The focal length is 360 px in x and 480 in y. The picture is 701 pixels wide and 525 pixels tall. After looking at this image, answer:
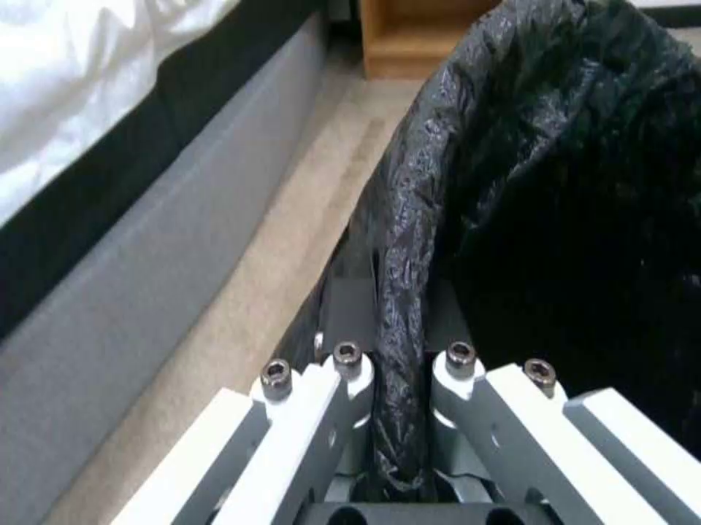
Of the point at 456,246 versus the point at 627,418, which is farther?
the point at 456,246

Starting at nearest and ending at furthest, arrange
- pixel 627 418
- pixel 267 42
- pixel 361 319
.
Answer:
pixel 627 418, pixel 361 319, pixel 267 42

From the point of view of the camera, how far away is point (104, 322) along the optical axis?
0.472 meters

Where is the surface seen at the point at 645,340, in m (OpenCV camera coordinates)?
(0.164, 0.031, 0.200)

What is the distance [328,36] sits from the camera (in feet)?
4.252

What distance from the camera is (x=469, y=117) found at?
124 mm

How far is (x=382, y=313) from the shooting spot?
10.1cm

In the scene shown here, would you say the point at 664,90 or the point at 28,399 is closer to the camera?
the point at 664,90

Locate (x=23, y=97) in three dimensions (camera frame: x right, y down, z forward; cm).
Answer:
(-30.0, -11.6, 32.7)

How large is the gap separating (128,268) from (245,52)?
15.19 inches

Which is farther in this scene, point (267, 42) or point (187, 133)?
point (267, 42)

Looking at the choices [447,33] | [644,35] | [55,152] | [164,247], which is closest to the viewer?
[644,35]

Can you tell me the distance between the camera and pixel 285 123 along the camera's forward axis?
85.8cm

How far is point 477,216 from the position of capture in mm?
169

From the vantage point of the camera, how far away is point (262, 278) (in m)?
0.669

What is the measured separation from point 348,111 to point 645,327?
916 mm

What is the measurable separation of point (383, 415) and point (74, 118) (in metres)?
0.441

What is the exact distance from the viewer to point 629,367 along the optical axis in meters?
0.208

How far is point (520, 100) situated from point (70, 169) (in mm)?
465

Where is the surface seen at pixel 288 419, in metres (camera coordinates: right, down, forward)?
(-0.014, 0.025, 0.078)

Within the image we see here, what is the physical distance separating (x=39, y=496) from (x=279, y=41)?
73.8cm

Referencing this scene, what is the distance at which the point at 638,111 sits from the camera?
156 millimetres

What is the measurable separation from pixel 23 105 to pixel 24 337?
19.0 cm
